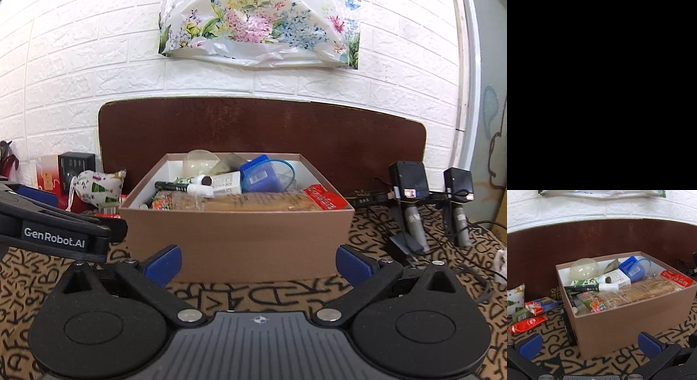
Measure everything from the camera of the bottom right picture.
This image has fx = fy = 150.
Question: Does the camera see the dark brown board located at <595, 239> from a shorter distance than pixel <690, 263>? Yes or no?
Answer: Yes

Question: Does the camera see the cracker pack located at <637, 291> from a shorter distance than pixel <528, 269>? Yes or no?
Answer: Yes

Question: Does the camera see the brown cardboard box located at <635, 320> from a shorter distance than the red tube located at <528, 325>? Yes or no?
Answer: Yes

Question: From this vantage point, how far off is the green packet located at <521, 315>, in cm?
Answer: Roughly 38 cm

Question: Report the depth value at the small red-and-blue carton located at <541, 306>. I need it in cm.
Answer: Roughly 41 cm

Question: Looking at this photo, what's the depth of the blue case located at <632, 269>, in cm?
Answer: Roughly 38 cm

